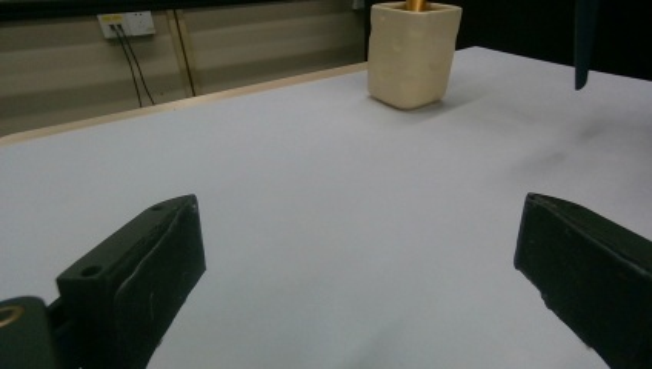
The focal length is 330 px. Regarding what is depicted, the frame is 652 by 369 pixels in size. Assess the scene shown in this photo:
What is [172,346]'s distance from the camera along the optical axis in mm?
164

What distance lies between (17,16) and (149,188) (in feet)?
2.908

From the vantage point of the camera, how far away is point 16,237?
0.229 meters

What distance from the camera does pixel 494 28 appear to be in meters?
1.024

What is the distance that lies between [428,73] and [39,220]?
388 millimetres

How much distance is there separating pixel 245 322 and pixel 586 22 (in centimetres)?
33.5

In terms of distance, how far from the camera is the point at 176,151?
326mm

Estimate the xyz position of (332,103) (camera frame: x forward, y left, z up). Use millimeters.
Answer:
(427, -8, 104)

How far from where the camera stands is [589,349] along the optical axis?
0.530 ft

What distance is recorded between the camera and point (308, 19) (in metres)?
1.637

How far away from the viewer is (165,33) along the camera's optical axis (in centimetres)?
130.7

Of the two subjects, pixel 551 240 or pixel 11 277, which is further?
pixel 11 277

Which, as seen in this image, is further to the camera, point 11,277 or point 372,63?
point 372,63

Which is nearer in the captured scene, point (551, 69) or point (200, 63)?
point (551, 69)

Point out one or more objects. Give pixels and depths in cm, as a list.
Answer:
- cream square cup (414, 49): 35.9 cm

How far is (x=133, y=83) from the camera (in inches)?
51.95

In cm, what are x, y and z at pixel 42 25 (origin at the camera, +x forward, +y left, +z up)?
(109.0, 93.5, 52.5)

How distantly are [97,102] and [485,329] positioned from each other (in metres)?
1.522
